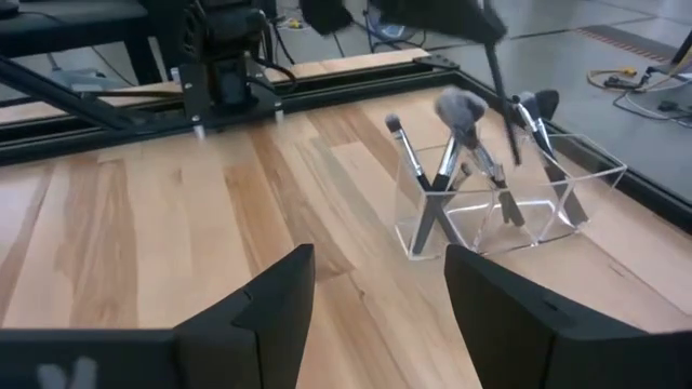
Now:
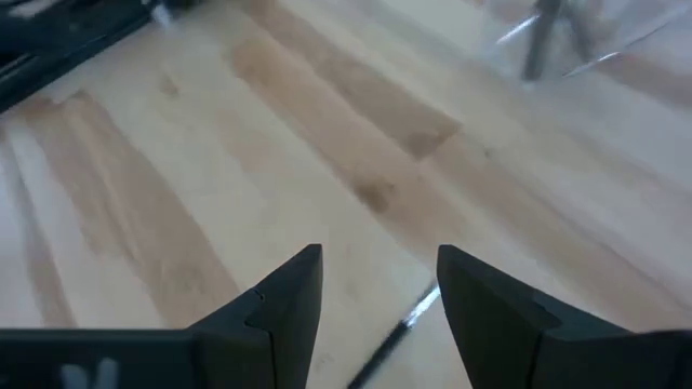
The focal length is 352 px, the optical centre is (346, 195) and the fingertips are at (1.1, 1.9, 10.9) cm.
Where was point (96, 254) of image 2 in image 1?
[55, 268]
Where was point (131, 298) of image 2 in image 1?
[57, 310]
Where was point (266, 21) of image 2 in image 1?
[265, 157]
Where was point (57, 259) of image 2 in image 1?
[26, 263]
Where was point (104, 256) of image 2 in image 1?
[59, 272]
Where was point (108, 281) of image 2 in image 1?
[50, 291]
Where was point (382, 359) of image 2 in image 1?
out of view
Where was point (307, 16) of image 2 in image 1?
[292, 164]
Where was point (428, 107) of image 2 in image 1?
[338, 249]
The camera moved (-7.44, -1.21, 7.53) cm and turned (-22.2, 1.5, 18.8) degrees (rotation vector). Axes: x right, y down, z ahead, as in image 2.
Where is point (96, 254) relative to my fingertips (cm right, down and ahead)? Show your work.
Same point in image 1: (55, 268)
Lens distortion: small, but the shift is too small to rely on once the turn is undone
Estimated depth ≈ 22.6 cm
Right of the camera ≈ -16.3 cm
Down from the camera ≈ 3.8 cm
From the fingertips = (right, down, depth) - fingertips = (-16.3, 3.8, 22.6) - (1.1, 1.9, 10.9) = (-17.4, 1.9, 11.7) cm
Would the fingertips close on that exact spot? no
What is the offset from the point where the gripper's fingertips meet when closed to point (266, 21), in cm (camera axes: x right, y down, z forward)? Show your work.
Same point in image 1: (265, 157)
Lens distortion: small
Without the rotation = (265, 157) rotated by (22.2, -1.5, -18.8) degrees = (213, 42)
Disparity in x = 213 - 266 = -53 px
Pixels from centre = 213 - 346 = -133 px
Depth = (focal length × move right - pixels from centre × move ahead) / disparity = (352 × (-7.44) - (-133) × 7.53) / (-53) = (-2618.88 - (-1001.49)) / (-53) = -1617.39 / (-53) = 30.5 cm
Right of the camera ≈ -7.0 cm
Down from the camera ≈ -15.2 cm
From the fingertips = (right, down, depth) - fingertips = (-7.0, -15.2, 30.5) - (1.1, 1.9, 10.9) = (-8.1, -17.1, 19.6) cm
Would the fingertips close on that exact spot? no
